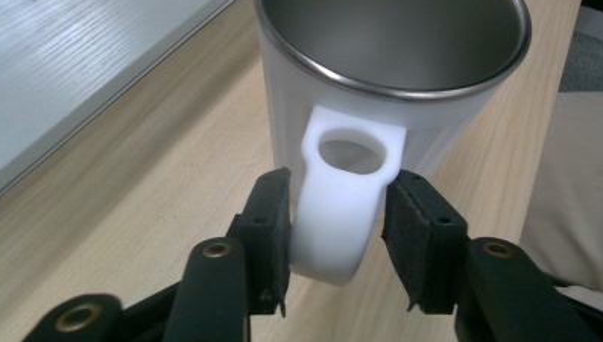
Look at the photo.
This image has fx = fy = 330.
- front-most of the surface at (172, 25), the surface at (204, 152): the surface at (204, 152)
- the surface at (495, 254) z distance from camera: 66 millimetres
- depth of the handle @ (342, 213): 84 millimetres
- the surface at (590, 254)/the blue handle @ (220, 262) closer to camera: not in frame
